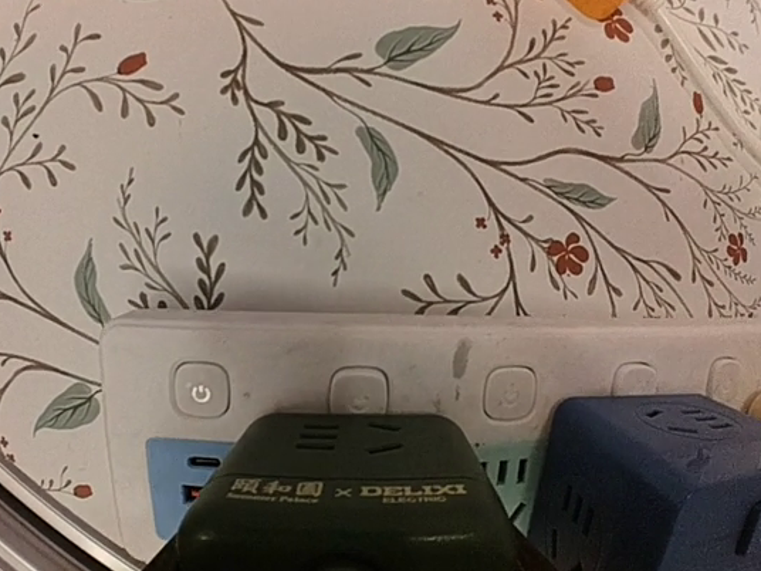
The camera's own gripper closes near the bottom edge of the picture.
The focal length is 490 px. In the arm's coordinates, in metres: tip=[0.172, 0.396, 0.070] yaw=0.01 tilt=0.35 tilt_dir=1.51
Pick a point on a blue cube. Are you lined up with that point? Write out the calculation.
Blue cube: at (663, 513)
Where the gripper would land: (344, 548)
Error right in the picture: about 0.058 m
Error up in the picture: about 0.012 m
Picture right, in the arm's axes = (cos(yaw), sin(yaw)) = (cos(0.01), sin(0.01)) = (1.000, 0.010)
Picture up, in the arm's axes = (-sin(yaw), cos(yaw)) = (-0.010, 1.000)
Move = error right * picture right + error up * picture up = 0.058 * (1.000, 0.010) + 0.012 * (-0.010, 1.000) = (0.058, 0.013) m
New position = tip + move = (0.172, 0.396) + (0.058, 0.013) = (0.230, 0.409) m
Length of the move = sqrt(0.058^2 + 0.013^2) = 0.059 m
Lined up (within 0.02 m)? 0.059 >= 0.02, so no
